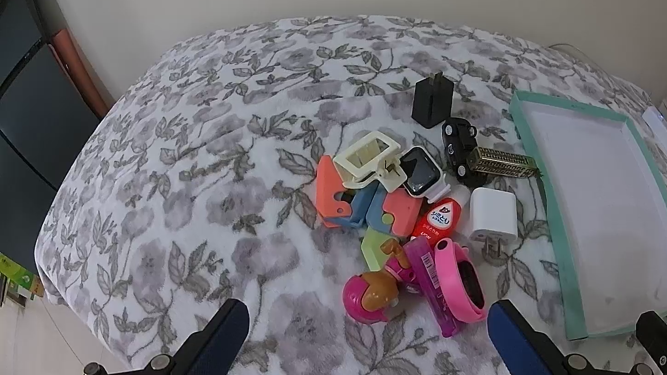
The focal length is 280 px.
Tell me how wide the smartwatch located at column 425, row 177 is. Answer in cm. 3.4 centimeters
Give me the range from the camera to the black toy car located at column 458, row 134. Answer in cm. 25.9 centimeters
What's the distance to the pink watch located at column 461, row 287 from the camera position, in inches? 7.1 inches
